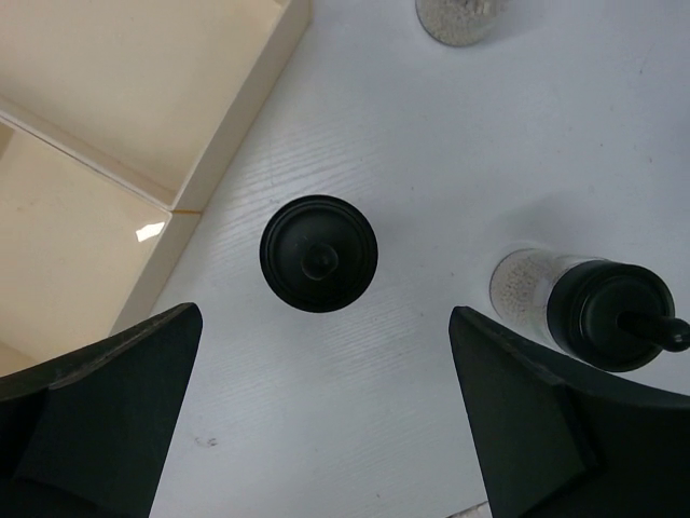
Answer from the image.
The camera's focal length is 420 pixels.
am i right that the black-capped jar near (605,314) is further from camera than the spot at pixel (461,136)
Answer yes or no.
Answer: no
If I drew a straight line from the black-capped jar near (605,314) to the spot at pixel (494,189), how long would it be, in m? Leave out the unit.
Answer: 0.136
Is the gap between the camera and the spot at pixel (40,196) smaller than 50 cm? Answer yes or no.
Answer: yes
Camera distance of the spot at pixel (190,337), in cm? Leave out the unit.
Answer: 14.2
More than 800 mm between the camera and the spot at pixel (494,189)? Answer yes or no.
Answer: no
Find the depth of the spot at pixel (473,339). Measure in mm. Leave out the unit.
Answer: 124
